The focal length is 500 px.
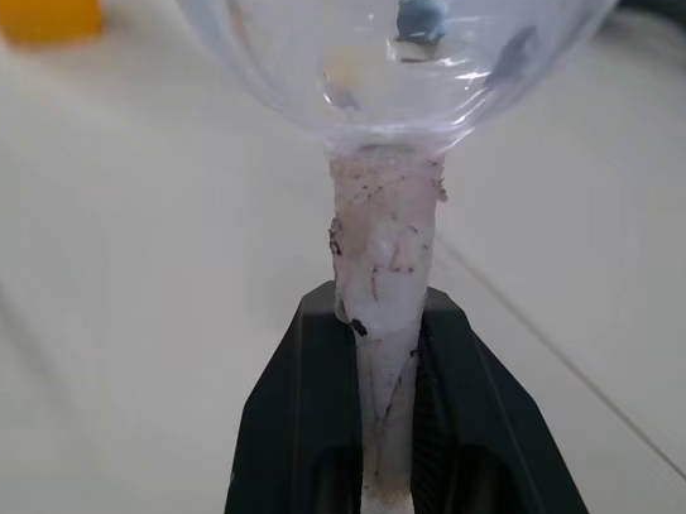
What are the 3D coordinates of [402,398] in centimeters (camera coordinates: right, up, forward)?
(0.9, -2.1, 7.3)

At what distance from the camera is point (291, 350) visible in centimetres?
6.9

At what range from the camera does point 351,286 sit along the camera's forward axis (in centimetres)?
7.1

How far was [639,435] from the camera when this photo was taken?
0.210m

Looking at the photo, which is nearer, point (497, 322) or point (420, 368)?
point (420, 368)

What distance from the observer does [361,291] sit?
2.79 inches

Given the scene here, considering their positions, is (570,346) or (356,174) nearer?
(356,174)

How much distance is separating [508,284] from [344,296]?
0.620 ft

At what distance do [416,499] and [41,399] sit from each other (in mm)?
149

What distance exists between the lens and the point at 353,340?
0.229ft

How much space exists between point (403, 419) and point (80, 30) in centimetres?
29.4

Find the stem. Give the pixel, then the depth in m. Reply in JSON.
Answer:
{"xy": [383, 268], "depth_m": 0.071}

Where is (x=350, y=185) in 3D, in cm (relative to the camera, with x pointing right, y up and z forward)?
(0.1, 1.0, 7.2)

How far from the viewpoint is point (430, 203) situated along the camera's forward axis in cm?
7.3

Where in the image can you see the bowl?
(401, 33)

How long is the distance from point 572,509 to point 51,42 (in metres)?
0.320

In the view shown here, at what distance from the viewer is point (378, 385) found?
0.072m

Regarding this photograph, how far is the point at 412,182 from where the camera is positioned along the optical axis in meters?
0.071
